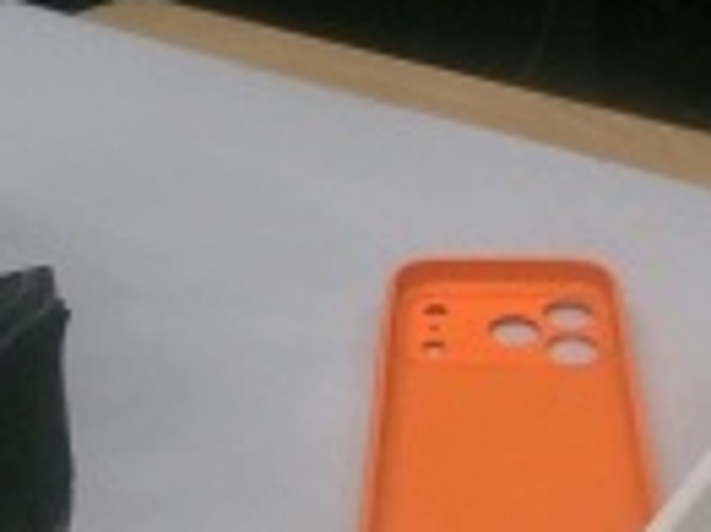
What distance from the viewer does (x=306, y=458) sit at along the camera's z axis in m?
0.329

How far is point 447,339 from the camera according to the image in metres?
0.375

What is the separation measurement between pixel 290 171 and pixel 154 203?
2.32 inches

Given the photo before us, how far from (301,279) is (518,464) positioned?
12.5 centimetres

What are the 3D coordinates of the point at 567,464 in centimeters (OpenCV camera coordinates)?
(5.8, 5.4, 32.0)

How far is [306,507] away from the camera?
0.311 meters

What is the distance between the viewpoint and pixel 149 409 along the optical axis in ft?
1.156

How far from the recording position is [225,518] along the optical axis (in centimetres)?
31.0

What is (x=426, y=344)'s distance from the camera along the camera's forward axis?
0.374 m

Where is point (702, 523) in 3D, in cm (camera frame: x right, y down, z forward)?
(5.2, 3.9, 17.3)

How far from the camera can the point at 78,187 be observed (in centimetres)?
48.8

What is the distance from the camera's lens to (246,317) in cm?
39.4

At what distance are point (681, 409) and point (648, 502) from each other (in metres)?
0.048

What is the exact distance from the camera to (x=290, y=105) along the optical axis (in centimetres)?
56.0

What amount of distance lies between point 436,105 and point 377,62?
0.069m

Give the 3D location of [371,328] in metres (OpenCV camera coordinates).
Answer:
(0.006, 0.020, 0.387)

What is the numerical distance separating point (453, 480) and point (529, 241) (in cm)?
14.0

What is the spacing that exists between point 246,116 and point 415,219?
5.13 inches
